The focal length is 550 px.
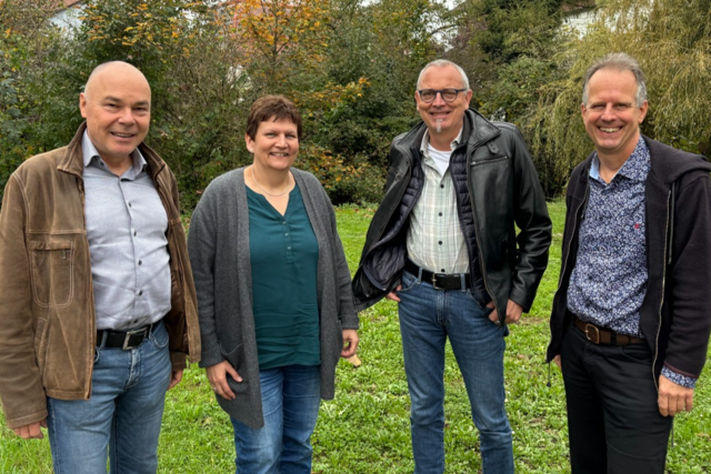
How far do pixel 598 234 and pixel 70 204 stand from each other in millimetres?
2139

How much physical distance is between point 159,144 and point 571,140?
371 inches

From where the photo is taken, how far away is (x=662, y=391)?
2156 millimetres

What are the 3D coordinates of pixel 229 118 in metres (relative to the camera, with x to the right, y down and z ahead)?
(-2.78, -2.62, 12.09)

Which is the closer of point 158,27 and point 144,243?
point 144,243

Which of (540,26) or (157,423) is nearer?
(157,423)

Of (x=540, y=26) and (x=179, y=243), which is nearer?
(x=179, y=243)

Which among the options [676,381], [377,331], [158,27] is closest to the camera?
[676,381]

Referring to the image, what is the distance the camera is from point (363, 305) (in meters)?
3.15

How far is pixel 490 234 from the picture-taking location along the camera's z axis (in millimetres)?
2740

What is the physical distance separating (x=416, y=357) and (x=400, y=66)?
18.3 meters

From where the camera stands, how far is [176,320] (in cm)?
248

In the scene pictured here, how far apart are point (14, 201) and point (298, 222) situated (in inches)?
46.0

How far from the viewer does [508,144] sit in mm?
2799

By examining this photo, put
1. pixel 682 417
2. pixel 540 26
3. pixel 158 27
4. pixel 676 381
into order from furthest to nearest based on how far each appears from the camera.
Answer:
pixel 540 26 → pixel 158 27 → pixel 682 417 → pixel 676 381

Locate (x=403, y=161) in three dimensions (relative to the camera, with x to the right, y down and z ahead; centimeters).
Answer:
(27, -42, 303)

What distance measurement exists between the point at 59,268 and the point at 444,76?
197cm

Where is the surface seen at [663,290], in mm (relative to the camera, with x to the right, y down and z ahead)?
(1215, 210, 2160)

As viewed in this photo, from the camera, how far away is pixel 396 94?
18.8 m

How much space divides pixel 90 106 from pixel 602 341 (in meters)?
2.32

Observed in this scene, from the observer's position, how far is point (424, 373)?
3.01 meters

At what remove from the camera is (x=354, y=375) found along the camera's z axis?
4.76m

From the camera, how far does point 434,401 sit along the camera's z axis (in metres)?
3.03
